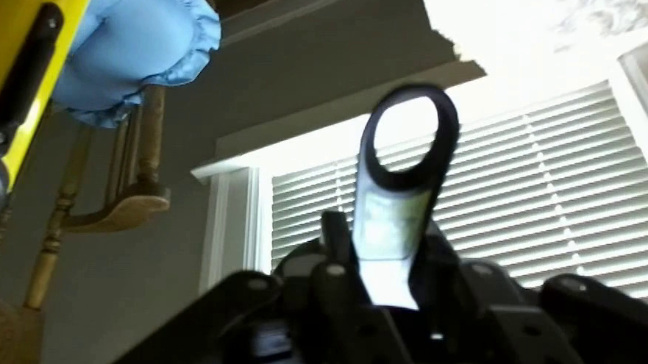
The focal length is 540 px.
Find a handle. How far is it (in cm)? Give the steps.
Pixel: (393, 219)
Edges: (356, 182), (435, 202)
Apparent size = √((435 − 356)² + (202 − 182)²) = 81 px
Real size ≈ 2.0 cm
Depth = focal length × real size ÷ apparent size = 540 × 2.0 ÷ 81 = 13.3 cm
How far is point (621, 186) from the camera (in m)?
0.733
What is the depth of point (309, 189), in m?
0.984
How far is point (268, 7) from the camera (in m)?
1.315
